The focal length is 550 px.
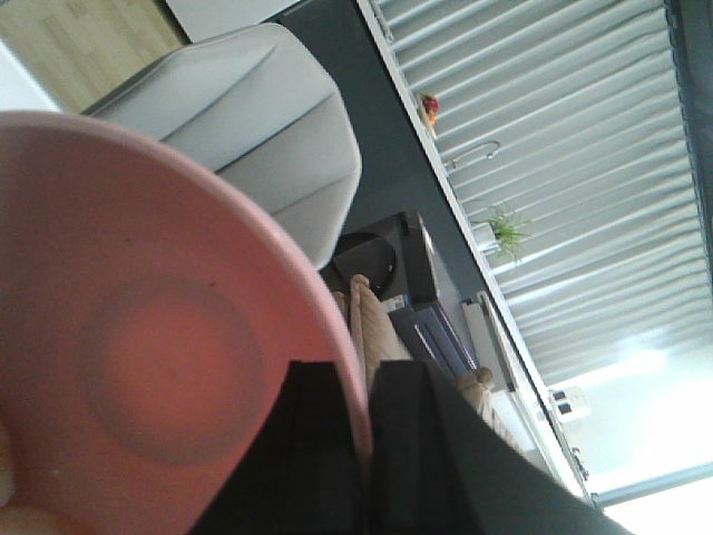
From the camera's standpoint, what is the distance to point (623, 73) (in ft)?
10.981

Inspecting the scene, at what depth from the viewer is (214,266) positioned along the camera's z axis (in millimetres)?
152

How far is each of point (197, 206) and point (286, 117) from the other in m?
0.953

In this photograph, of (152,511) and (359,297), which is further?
(359,297)

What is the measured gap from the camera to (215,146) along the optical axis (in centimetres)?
102.3

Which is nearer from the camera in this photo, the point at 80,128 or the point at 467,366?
the point at 80,128

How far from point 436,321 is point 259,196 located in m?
0.871

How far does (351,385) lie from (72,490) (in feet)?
0.411

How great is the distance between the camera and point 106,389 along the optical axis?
176 mm

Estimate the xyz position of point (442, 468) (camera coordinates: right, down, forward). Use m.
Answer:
(0.014, 0.033, 0.084)

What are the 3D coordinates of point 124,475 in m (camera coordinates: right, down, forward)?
(-0.073, 0.070, 0.176)

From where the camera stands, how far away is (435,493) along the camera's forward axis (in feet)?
0.266

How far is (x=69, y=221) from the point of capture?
149 millimetres

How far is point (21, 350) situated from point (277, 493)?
0.126 metres

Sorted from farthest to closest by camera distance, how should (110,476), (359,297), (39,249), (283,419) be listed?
(359,297) → (110,476) → (39,249) → (283,419)

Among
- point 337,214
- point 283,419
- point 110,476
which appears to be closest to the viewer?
point 283,419

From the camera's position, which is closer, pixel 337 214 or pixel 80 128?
pixel 80 128

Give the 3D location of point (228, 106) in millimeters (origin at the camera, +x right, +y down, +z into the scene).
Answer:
(-221, -263, 978)

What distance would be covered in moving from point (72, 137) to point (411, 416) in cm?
9.2

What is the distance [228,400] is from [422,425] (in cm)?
9.1

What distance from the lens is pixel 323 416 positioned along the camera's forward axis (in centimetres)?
9.7

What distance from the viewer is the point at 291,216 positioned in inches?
42.79

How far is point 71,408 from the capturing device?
176 mm
